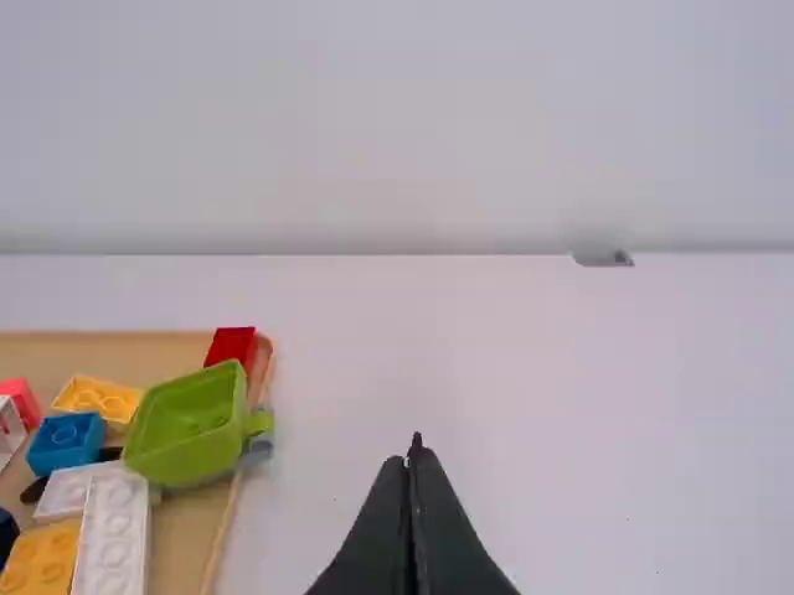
Question: Looking from the bottom of the picture upward, is the smaller yellow block at [40, 567] seen later than the red block at [232, 343]?
Answer: No.

Question: For a person facing the camera, which one is on their right, the red block at [232, 343] or the smaller yellow block at [40, 567]?
Answer: The smaller yellow block.

Question: Would a stick that only spans the distance from the camera to the smaller yellow block at [40, 567] be long enough to touch the red block at [232, 343] from the camera?
Answer: No.

Question: If a person described the red block at [232, 343] as being to the left of the smaller yellow block at [40, 567] here, did they make an error?
Answer: Yes.

Question: For an observer way out past the smaller yellow block at [40, 567] and the red block at [232, 343], facing the camera, which would be the background object, the smaller yellow block at [40, 567] or the red block at [232, 343]?
Answer: The smaller yellow block.

